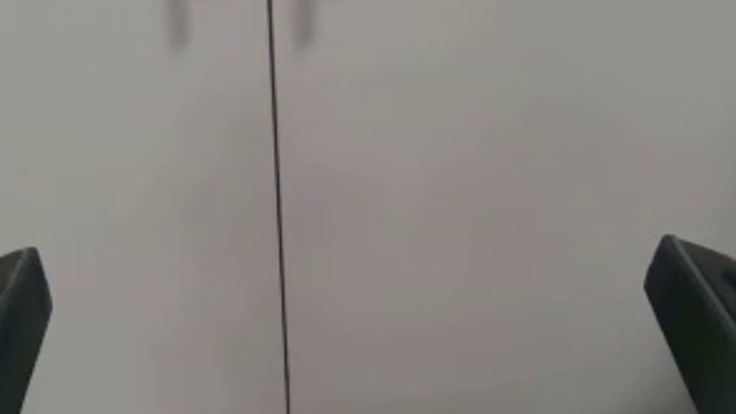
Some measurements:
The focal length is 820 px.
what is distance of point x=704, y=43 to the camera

About 23.1 in

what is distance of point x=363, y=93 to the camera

About 23.3 in

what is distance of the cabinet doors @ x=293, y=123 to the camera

About 23.7 in

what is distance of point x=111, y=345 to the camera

About 28.1 in

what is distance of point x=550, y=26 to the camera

About 22.6 in

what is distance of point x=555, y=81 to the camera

About 23.5 in

